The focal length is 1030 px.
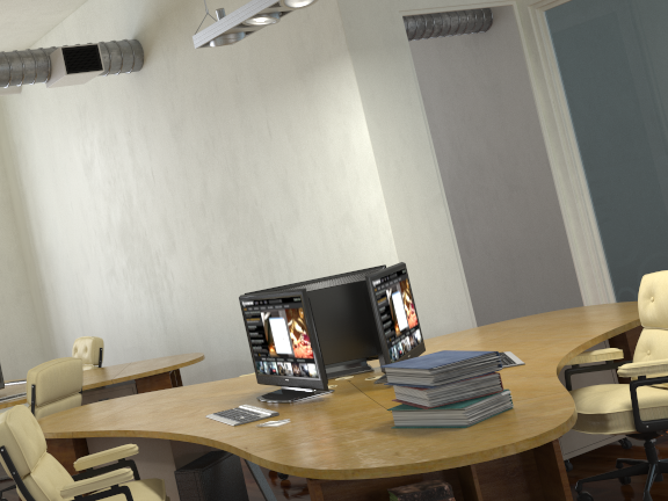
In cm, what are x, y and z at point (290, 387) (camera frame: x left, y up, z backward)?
(24, -73, -559)

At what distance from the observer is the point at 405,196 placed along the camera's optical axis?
770cm

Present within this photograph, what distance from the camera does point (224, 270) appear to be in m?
9.32

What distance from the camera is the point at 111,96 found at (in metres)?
10.4

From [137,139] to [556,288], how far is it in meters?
5.31

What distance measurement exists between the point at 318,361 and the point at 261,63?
3.83 metres

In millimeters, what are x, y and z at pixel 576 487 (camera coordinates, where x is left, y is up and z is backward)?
(-1112, -1126, -5393)

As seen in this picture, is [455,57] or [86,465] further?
[455,57]

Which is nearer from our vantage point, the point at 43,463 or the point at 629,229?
the point at 43,463

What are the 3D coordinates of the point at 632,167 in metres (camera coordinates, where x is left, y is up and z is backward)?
(-2.12, 0.62, -8.31)

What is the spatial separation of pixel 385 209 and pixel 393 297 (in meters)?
2.10

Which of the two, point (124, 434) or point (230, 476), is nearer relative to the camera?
point (124, 434)

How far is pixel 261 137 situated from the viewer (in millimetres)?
8539

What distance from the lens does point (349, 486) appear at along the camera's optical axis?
4.05 m

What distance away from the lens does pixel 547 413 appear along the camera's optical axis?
4009mm

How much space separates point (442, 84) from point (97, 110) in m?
4.69

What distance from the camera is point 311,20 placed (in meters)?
7.80

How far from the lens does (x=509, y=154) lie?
12.9 m

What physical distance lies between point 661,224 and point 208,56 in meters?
3.73

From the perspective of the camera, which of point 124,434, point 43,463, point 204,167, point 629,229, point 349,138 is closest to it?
point 43,463

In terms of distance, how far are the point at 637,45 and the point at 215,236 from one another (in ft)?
12.0

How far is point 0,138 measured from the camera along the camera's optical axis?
1290 cm

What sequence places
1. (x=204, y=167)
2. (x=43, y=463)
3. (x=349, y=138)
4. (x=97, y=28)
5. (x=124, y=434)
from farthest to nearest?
(x=97, y=28), (x=204, y=167), (x=349, y=138), (x=124, y=434), (x=43, y=463)
